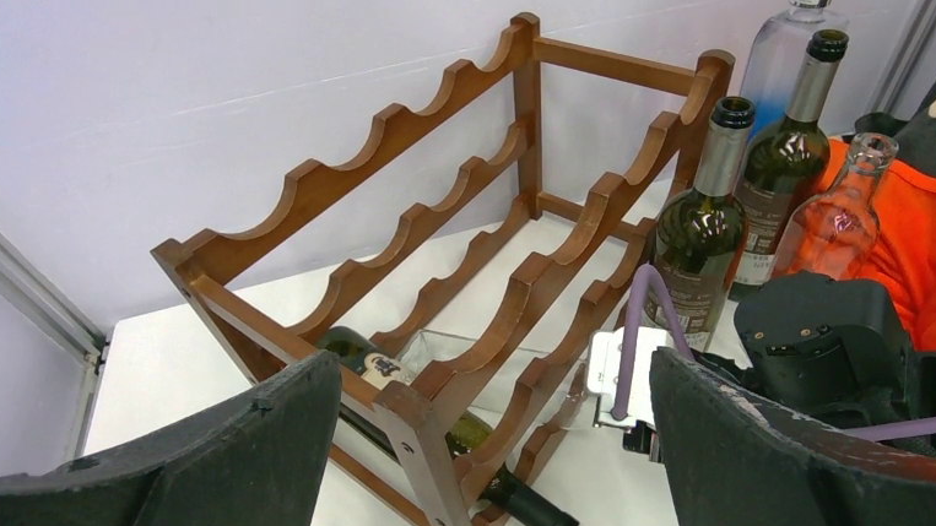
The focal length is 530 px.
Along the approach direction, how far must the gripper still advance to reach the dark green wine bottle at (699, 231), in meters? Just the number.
0.225

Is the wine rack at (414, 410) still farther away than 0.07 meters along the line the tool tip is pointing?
no

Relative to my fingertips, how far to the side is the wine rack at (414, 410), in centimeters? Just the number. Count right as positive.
-3.9

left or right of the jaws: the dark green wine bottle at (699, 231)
right

